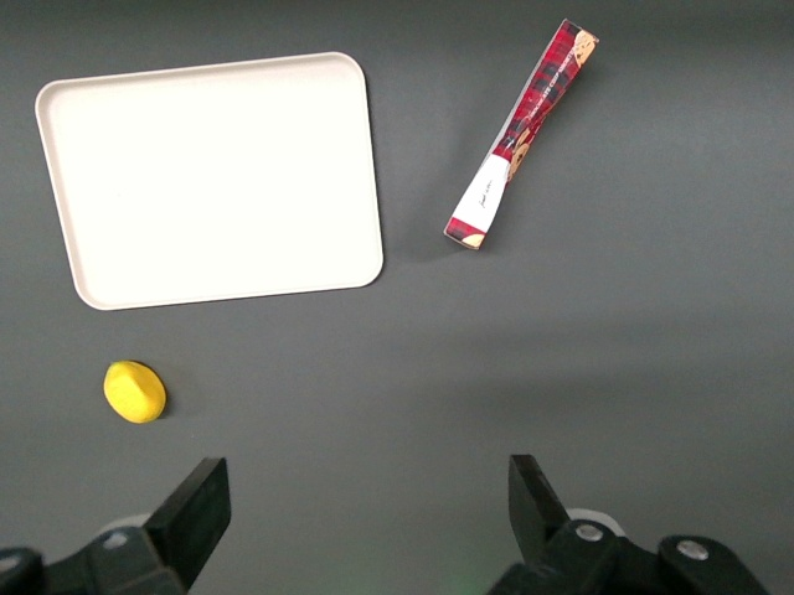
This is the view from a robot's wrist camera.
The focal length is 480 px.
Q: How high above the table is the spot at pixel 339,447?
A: Approximately 0.0 cm.
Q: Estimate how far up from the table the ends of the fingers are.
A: Approximately 43.7 cm.
